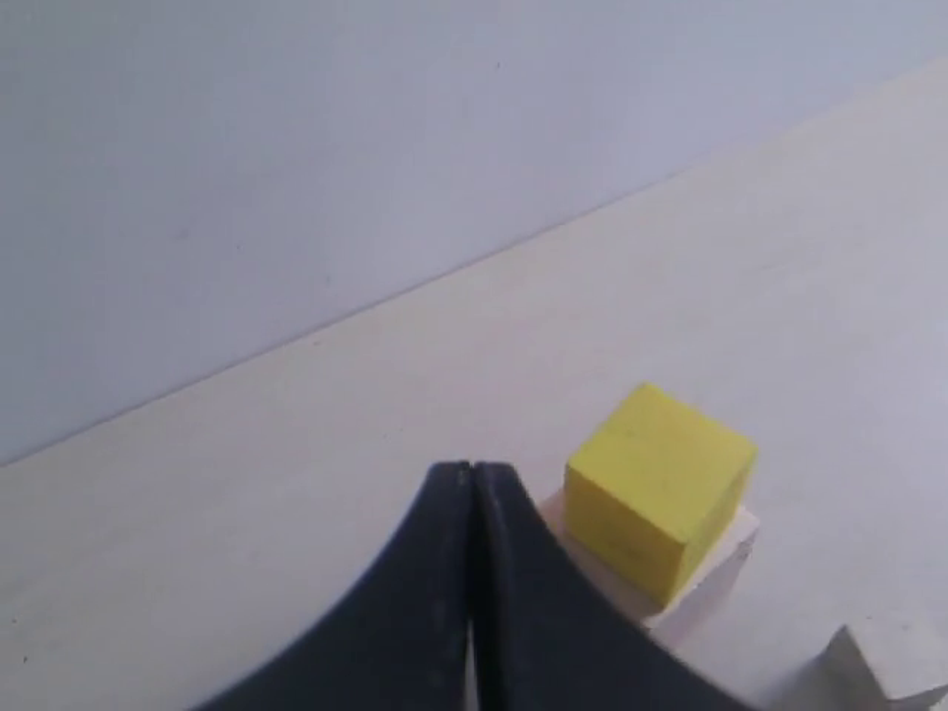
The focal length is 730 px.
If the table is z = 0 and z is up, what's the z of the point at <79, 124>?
8.2 in
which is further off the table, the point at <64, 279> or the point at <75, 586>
the point at <64, 279>
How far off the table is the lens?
16.3 in
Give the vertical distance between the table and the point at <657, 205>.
0.0 in
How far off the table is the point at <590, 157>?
2.2 in
